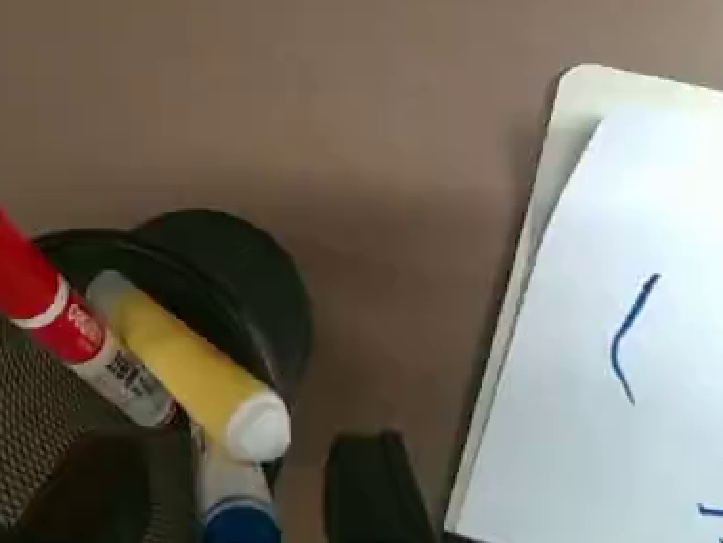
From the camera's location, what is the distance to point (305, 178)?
25.6cm

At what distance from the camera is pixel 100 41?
250mm

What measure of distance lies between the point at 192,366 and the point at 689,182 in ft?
0.56

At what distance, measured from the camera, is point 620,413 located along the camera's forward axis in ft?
0.86

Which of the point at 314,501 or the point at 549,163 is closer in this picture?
the point at 549,163

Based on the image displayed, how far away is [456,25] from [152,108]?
10.8cm

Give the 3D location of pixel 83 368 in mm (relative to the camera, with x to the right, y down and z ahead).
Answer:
(-74, 26, 191)

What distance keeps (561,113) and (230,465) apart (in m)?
0.16

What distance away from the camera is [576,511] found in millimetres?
269

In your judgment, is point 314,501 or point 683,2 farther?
point 314,501

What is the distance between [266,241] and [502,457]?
0.11m

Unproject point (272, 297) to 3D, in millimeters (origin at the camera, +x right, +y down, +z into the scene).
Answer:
(-29, 8, 242)

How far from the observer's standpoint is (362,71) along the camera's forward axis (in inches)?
9.80

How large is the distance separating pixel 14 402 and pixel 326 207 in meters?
0.12

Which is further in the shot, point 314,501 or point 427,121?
point 314,501

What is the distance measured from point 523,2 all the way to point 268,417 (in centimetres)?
16.7

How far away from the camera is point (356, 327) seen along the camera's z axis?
0.26 meters

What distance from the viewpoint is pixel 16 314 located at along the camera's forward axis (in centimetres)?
15.5

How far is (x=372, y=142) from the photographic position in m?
0.25

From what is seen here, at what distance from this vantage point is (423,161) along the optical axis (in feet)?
0.83

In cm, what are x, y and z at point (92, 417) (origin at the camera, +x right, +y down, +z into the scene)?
(-8.4, 4.6, 22.5)
